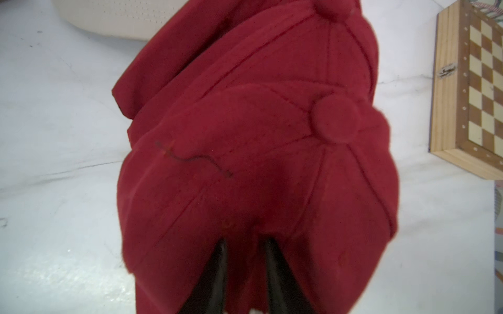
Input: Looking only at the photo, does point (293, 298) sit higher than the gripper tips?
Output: No.
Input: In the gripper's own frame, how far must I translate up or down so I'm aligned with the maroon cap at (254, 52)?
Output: It's 0.089 meters up in the gripper's frame.
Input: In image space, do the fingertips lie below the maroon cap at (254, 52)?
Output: Yes.
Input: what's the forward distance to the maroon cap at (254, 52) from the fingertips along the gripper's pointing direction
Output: Around 0.033 meters forward.
